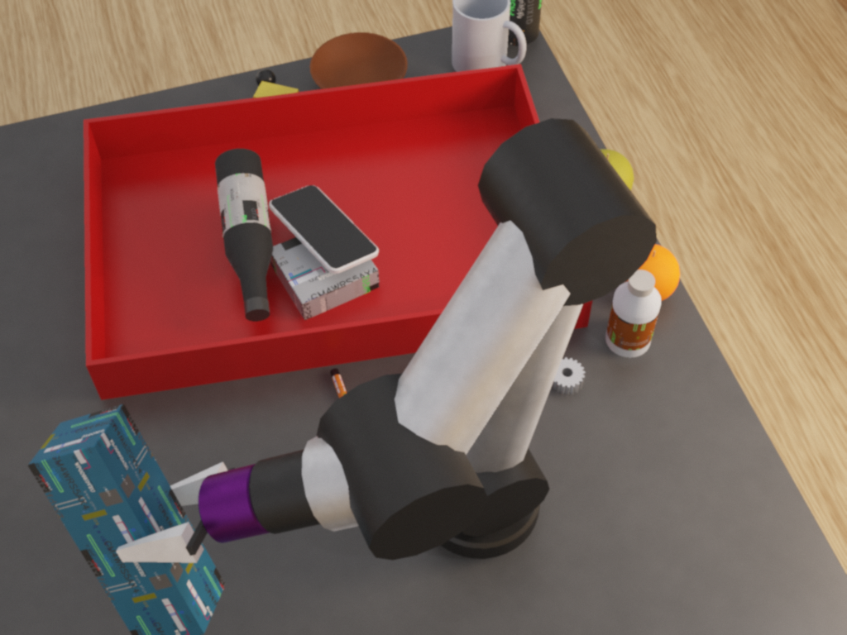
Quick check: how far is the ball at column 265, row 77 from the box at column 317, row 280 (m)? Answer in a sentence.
The distance of the ball at column 265, row 77 from the box at column 317, row 280 is about 0.39 m.

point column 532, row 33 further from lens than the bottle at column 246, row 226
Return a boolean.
true

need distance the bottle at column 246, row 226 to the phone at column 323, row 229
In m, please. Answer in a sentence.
The phone at column 323, row 229 lies at a distance from the bottle at column 246, row 226 of about 0.10 m.

